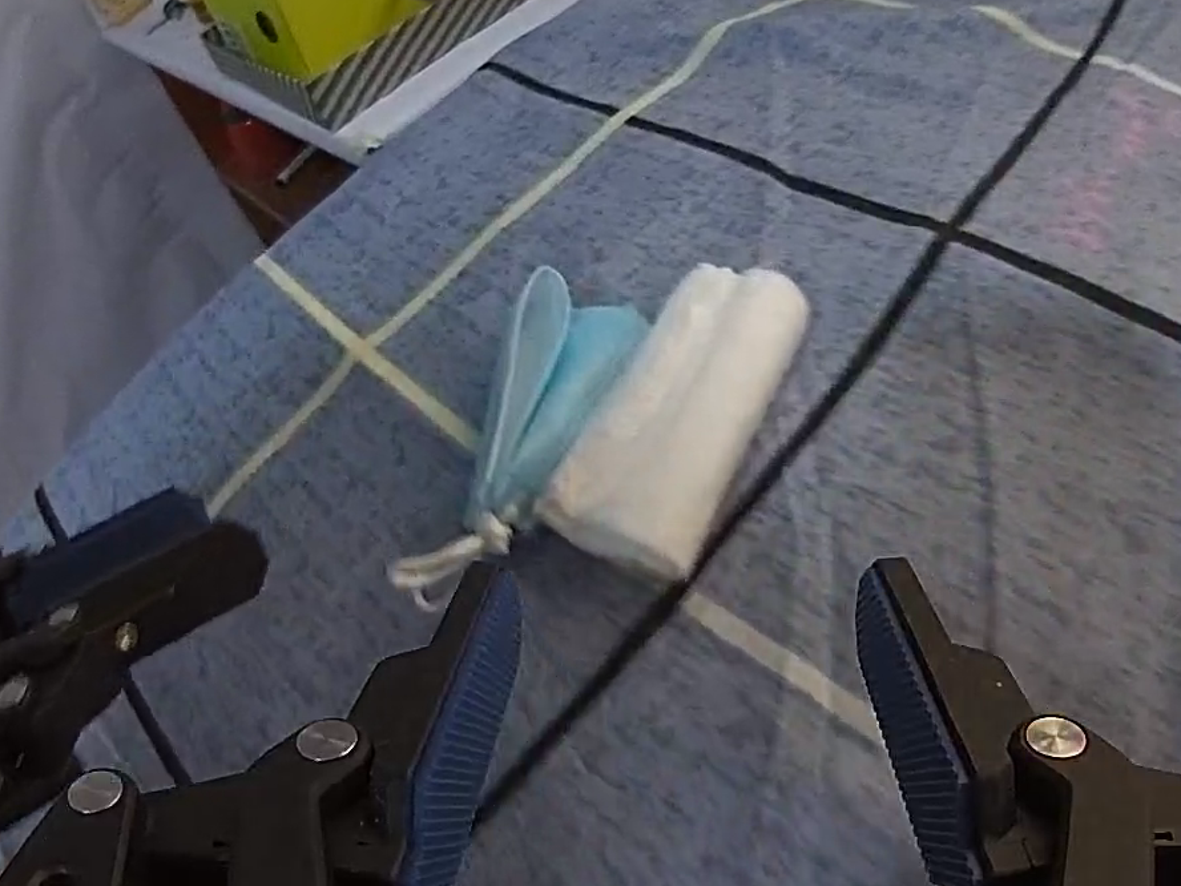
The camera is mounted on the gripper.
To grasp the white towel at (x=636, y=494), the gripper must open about 4.1 cm.
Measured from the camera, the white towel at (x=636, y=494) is 21.9 cm away.
